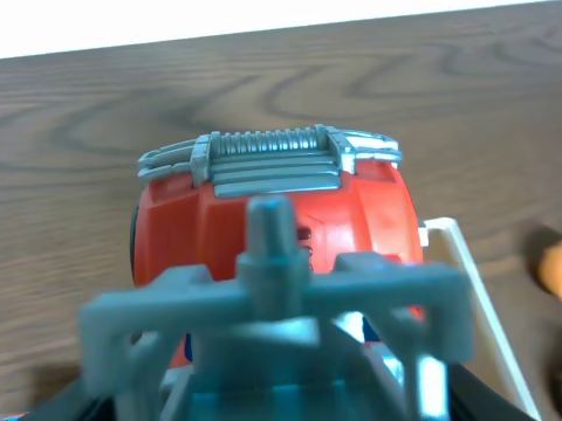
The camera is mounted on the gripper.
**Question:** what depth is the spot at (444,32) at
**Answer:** 51.1 cm

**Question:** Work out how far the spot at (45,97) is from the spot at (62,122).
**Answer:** 3.4 cm

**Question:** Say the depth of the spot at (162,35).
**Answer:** 40.5 cm

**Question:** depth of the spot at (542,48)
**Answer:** 53.9 cm

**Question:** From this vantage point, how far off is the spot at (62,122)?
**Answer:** 35.4 cm

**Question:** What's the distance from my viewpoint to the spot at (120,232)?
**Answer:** 32.5 cm

